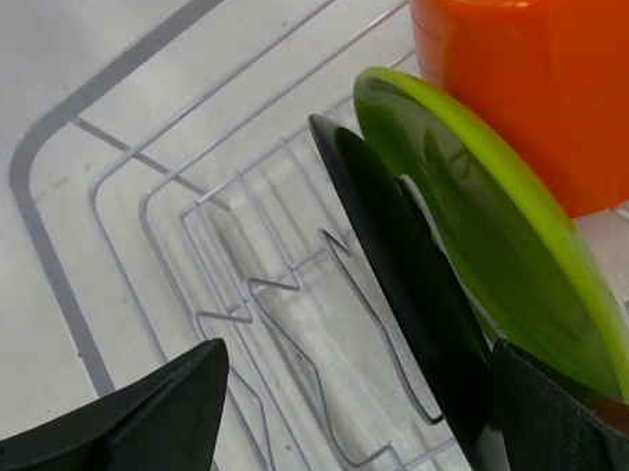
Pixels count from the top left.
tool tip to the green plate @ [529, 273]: 1.9 in
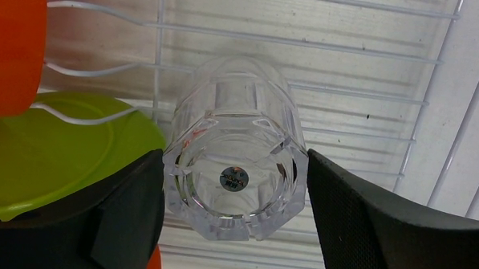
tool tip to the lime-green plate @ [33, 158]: 4.2 in
